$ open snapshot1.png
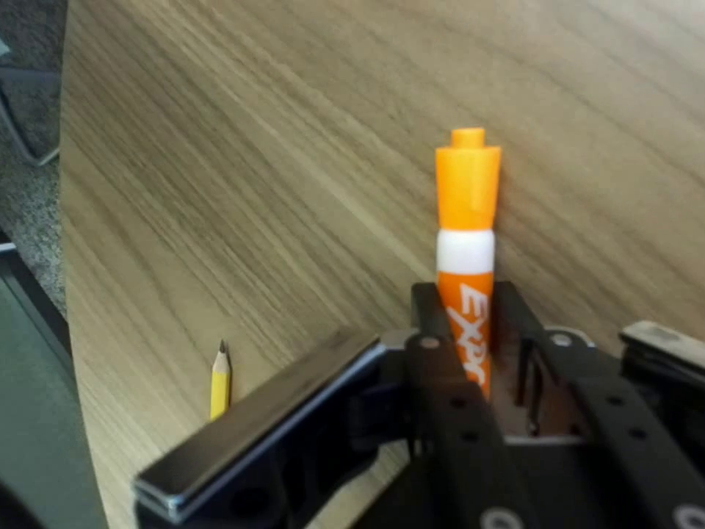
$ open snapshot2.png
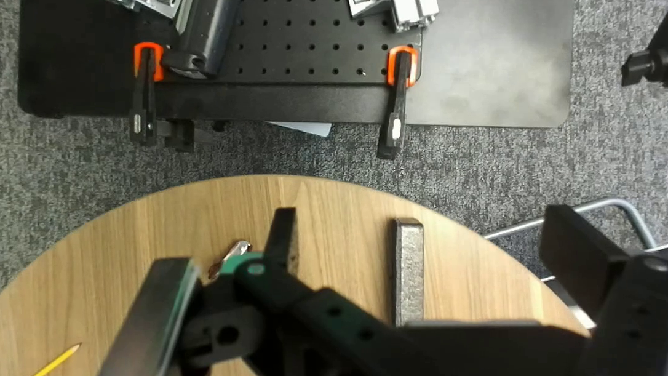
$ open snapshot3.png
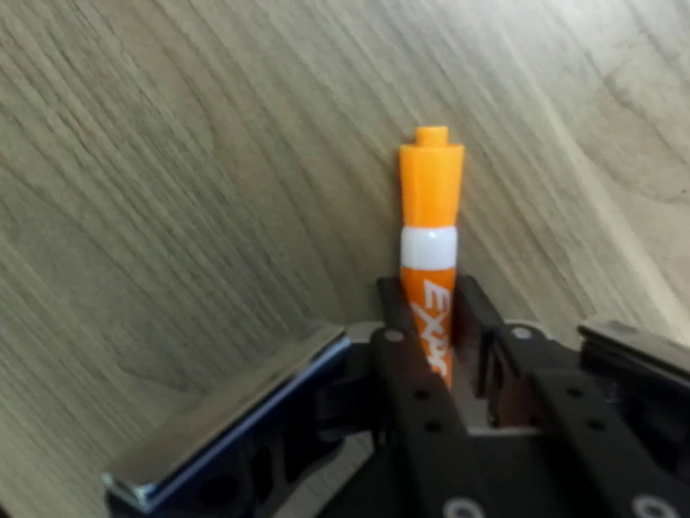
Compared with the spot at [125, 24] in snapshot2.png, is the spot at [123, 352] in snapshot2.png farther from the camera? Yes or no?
No

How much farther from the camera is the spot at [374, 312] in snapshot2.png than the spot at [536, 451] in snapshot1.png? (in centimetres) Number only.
43.1

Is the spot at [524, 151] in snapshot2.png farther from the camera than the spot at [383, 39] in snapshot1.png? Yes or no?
Yes

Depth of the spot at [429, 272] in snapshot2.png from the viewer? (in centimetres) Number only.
51.5

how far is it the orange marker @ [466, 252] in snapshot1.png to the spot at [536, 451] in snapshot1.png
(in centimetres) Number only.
7.3

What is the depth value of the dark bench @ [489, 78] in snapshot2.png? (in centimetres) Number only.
47.2

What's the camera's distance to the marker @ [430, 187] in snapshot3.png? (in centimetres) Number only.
15.4

